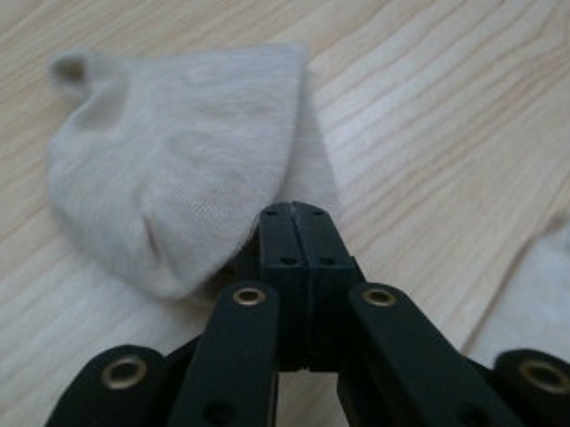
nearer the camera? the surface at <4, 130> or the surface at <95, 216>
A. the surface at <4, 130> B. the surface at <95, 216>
B.

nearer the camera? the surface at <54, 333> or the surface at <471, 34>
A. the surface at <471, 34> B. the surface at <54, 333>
B.

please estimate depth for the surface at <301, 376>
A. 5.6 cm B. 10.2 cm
B.

